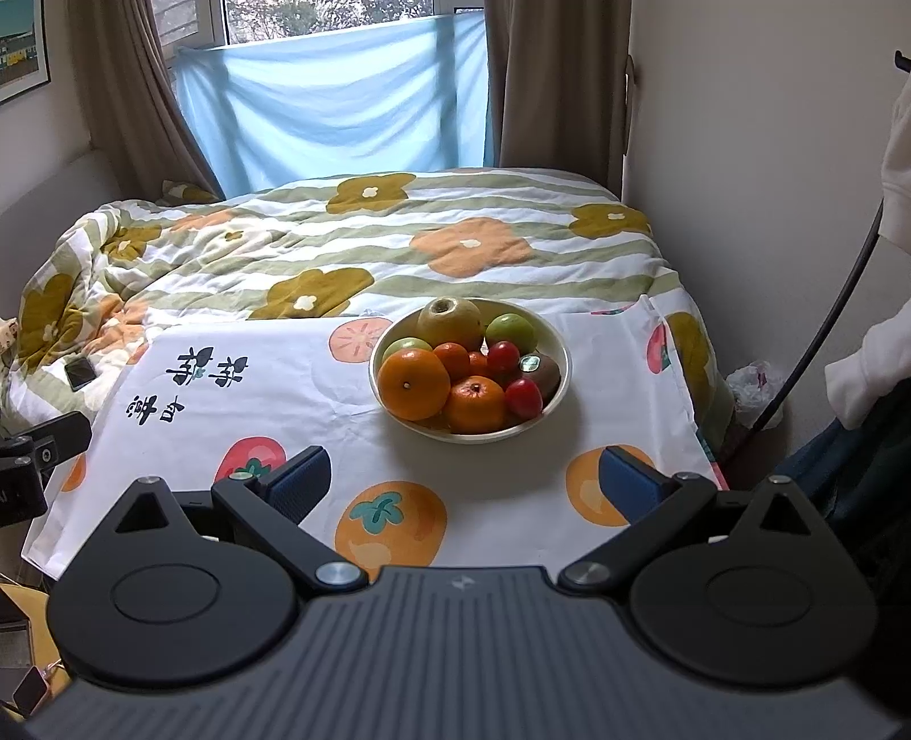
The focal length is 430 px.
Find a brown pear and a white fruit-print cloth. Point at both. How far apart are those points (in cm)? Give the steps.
Brown pear: at (450, 321), depth ≈ 42.6 cm
White fruit-print cloth: at (319, 416), depth ≈ 41.7 cm
Difference across the image ≈ 16.6 cm
Depth difference = 42.6 - 41.7 = 0.9 cm
Distance = √(difference across the image² + depth difference²) = √(16.6² + 0.9²) = 16.6 cm
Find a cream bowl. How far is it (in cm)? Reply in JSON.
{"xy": [555, 393], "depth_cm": 39.9}
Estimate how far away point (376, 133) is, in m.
1.536
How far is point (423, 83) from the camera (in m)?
1.420
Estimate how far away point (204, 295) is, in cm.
95.0
